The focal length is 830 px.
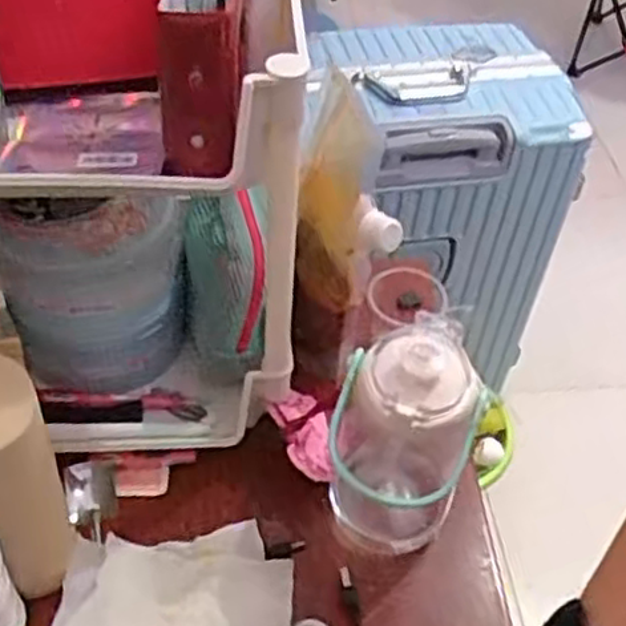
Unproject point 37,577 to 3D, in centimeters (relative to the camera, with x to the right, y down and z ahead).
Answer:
(-17.4, 16.7, 53.6)

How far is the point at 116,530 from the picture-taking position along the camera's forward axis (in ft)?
1.899

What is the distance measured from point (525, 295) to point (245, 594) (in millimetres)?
869

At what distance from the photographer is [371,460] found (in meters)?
0.607

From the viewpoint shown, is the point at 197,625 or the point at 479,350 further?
the point at 479,350

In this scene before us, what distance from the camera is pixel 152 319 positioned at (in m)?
0.627

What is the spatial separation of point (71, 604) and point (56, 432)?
135 millimetres

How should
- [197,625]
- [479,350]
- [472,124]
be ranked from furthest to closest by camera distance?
[479,350]
[472,124]
[197,625]

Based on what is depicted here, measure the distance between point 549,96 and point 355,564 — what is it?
0.749 m

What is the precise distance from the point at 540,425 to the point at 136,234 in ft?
3.681

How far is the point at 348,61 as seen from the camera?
1114 mm

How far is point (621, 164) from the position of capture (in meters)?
2.079

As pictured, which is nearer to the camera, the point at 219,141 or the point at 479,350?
the point at 219,141

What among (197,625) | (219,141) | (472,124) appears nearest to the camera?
(219,141)

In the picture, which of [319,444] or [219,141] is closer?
[219,141]

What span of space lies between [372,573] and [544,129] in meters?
0.674

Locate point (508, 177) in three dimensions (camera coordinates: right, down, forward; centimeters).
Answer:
(25.7, -17.9, 109.0)

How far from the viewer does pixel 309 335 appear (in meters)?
0.659

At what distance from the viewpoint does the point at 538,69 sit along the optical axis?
1136mm

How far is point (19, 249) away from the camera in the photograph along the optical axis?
1.858ft

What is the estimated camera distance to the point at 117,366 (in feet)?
2.090

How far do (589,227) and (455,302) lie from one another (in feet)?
2.945

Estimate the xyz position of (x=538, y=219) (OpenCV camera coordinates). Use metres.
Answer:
(0.321, -0.132, 1.176)
